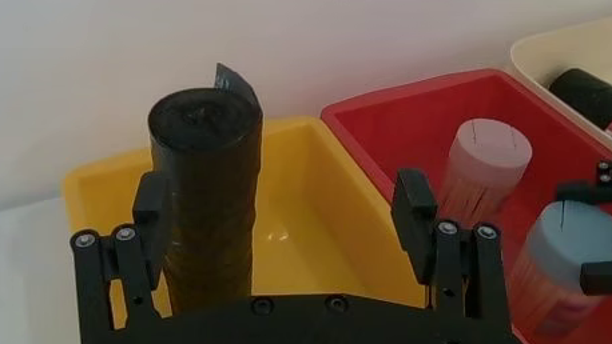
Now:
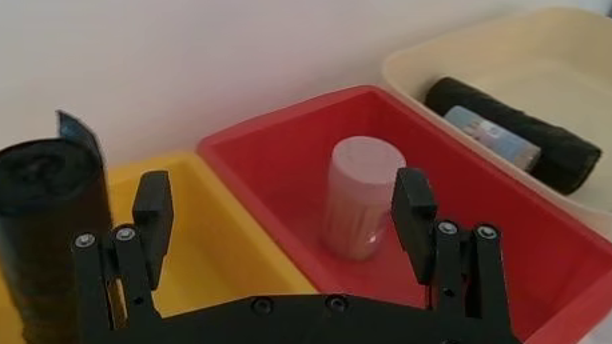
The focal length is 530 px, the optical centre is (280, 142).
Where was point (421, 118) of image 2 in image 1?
[548, 106]
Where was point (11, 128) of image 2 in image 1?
[154, 79]
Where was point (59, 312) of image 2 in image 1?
[206, 245]
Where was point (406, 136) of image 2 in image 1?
[530, 124]
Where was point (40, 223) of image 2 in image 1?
[207, 161]
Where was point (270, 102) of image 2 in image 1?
[390, 77]
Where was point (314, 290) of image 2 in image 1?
hidden
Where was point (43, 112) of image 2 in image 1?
[183, 67]
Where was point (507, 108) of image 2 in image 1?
out of view
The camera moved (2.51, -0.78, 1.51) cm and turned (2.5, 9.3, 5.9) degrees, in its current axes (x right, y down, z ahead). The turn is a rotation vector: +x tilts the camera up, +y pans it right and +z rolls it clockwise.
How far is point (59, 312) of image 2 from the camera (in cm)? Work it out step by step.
Same point in image 1: (206, 245)
Lens distortion: small
With the camera's turn undone = (206, 245) rotated by (-2.5, -9.3, -5.9) degrees = (127, 285)
Disparity in x = 127 - 59 = 68 px
Pixels from centre = 127 - 280 = -153 px
Depth = (focal length × move right - pixels from centre × move ahead) / disparity = (530 × 2.51 - (-153) × 1.51) / 68 = (1330.3 - (-231.03)) / 68 = 1561.33 / 68 = 23.0 cm
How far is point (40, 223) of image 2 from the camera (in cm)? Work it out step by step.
Same point in image 1: (207, 161)
Lens distortion: small
With the camera's turn undone = (207, 161) rotated by (-2.5, -9.3, -5.9) degrees = (120, 198)
Disparity in x = 120 - 40 = 80 px
Pixels from centre = 120 - 280 = -160 px
Depth = (focal length × move right - pixels from centre × move ahead) / disparity = (530 × 2.51 - (-160) × 1.51) / 80 = (1330.3 - (-241.6)) / 80 = 1571.9 / 80 = 19.6 cm
